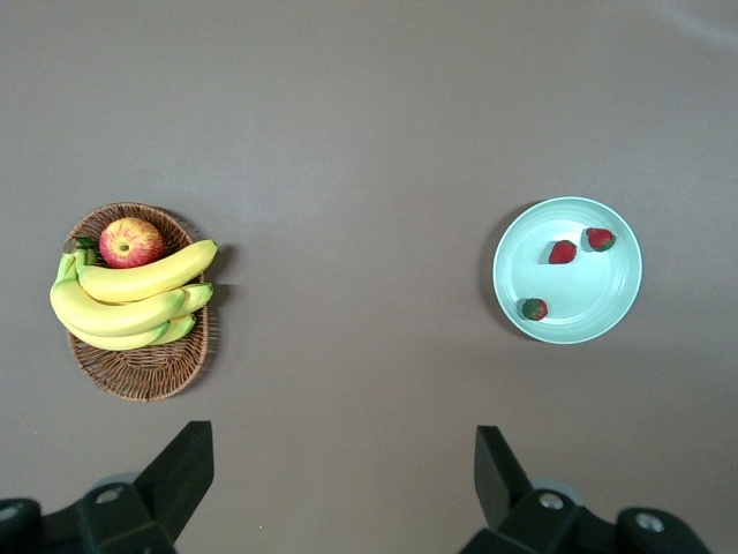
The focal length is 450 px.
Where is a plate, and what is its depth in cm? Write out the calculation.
Position in the image: (588, 293)
Edges: (492, 270), (641, 270)
Size in pixels = 641 - 492 = 149 px
True size ~ 19.7 cm
Depth = focal length * true size / size in pixels = 450 * 19.7 / 149 = 59.5 cm
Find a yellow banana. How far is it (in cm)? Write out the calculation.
Position in the image: (134, 283)
Edges: (81, 285), (210, 263)
Size in pixels = sqrt((210 - 81)**2 + (285 - 263)**2) = 131 px
True size ~ 16.0 cm
Depth = focal length * true size / size in pixels = 450 * 16.0 / 131 = 55.0 cm
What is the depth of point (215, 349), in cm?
65.3
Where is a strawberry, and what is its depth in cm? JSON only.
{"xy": [565, 248], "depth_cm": 58.8}
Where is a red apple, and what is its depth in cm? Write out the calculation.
Position in the image: (132, 242)
Edges: (122, 218), (138, 266)
Size in pixels = sqrt((138 - 122)**2 + (266 - 218)**2) = 51 px
True size ~ 6.5 cm
Depth = focal length * true size / size in pixels = 450 * 6.5 / 51 = 57.4 cm
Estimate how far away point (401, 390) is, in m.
0.648
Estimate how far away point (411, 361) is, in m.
0.643
